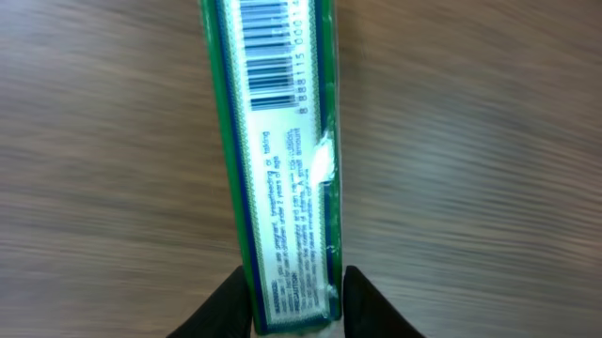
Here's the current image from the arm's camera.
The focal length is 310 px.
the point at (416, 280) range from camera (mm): 132
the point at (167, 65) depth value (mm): 89
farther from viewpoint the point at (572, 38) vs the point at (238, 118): point at (572, 38)
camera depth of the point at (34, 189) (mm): 92
